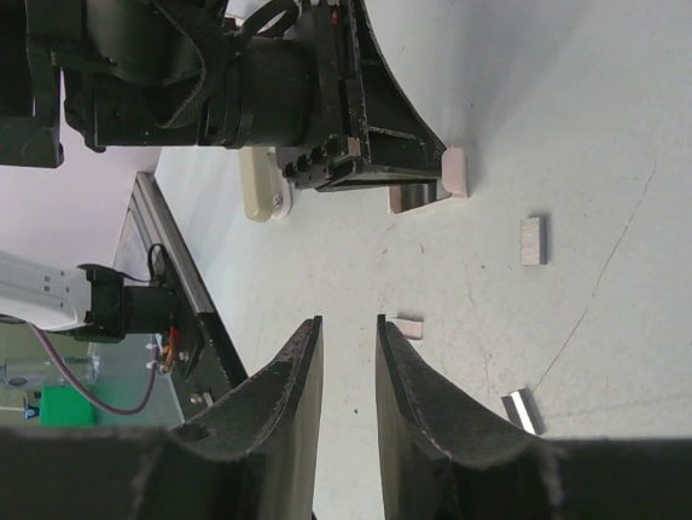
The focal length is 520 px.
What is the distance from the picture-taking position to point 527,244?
0.289 metres

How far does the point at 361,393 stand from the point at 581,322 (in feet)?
0.606

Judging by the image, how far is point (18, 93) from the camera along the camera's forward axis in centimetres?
21.5

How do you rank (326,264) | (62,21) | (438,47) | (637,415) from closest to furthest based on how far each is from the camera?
(62,21), (637,415), (438,47), (326,264)

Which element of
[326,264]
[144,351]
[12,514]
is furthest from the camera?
[144,351]

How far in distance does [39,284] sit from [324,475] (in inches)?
13.10

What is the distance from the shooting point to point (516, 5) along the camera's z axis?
1.024 ft

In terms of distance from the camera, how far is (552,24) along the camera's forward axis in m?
0.293

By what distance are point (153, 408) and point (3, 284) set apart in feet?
1.088

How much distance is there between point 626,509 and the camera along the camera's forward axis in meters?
0.030

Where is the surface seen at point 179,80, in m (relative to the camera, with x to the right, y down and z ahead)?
(-0.070, -0.075, 0.221)

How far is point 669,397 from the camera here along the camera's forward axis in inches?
9.06

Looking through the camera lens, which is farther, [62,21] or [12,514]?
[62,21]

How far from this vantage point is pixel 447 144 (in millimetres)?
348

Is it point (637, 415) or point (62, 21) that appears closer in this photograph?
point (62, 21)

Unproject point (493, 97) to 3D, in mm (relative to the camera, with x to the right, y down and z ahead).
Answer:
(91, -100, 321)

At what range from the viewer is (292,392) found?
0.298 feet

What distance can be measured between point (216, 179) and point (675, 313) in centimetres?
52.5

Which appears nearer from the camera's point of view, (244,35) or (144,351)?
(244,35)

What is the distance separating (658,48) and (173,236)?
0.628 meters

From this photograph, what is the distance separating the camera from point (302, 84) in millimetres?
269

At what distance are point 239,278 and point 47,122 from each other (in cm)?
36.2

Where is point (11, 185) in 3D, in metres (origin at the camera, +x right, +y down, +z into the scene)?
(-0.518, -0.115, 0.809)
